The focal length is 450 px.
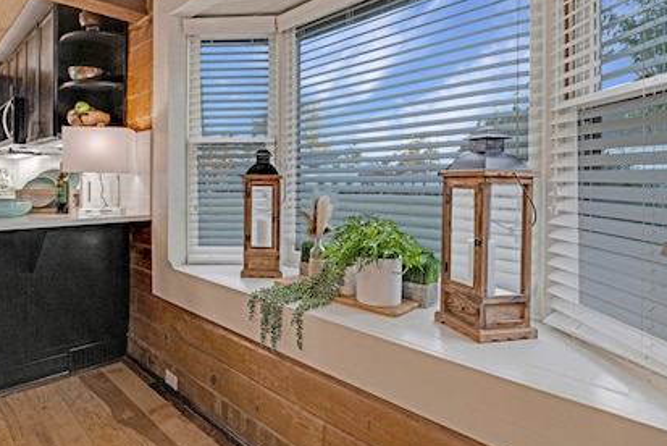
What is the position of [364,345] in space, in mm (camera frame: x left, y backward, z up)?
(-83, -1480, -373)

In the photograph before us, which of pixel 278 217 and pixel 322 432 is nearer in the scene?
pixel 322 432

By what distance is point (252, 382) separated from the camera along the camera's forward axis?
1.93 metres

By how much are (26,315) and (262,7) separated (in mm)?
2098

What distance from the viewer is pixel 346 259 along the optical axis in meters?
1.68

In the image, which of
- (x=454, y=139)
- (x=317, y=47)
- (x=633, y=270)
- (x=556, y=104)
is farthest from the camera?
(x=317, y=47)

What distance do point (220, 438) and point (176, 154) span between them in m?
1.39

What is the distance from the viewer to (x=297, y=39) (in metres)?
2.33

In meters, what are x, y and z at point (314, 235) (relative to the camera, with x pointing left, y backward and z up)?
(0.09, -1.94, -0.05)

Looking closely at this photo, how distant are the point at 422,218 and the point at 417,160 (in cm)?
24

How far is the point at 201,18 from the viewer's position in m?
2.29

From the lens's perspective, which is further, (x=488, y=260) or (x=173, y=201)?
(x=173, y=201)

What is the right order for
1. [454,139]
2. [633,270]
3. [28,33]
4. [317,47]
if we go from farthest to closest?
[28,33], [317,47], [454,139], [633,270]

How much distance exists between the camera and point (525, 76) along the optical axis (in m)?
1.60

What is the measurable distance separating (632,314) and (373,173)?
41.3 inches

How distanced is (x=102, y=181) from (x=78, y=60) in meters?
0.90

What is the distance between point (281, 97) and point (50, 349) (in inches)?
75.1

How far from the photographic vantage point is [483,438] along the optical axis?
1.25 meters

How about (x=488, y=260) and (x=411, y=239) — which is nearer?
(x=488, y=260)

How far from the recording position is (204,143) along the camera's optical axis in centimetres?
237

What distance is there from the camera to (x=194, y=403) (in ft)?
7.35

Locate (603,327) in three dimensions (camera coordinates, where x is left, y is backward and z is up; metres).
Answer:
(-0.69, -1.33, -0.26)

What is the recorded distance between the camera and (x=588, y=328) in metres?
1.38
